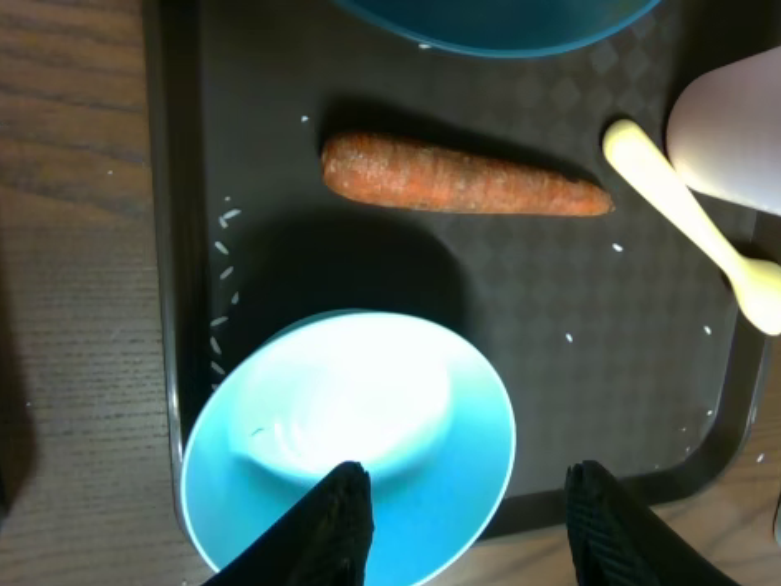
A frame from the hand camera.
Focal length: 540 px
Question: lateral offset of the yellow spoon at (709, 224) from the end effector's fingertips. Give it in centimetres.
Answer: 12.3 cm to the right

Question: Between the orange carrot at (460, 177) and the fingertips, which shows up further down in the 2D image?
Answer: The fingertips

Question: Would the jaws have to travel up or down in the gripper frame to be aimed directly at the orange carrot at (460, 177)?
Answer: Up

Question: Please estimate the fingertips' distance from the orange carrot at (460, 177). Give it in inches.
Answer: ~5.3 in

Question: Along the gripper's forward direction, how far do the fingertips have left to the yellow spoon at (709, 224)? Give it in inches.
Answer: ~7.4 in

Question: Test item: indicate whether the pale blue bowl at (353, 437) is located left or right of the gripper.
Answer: Left

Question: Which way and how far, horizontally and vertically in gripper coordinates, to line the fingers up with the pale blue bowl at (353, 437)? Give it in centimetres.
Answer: 4.8 cm to the left, 8.8 cm down

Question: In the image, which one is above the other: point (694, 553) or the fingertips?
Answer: The fingertips

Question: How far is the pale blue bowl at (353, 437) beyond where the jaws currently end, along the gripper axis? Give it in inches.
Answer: ~4.5 in

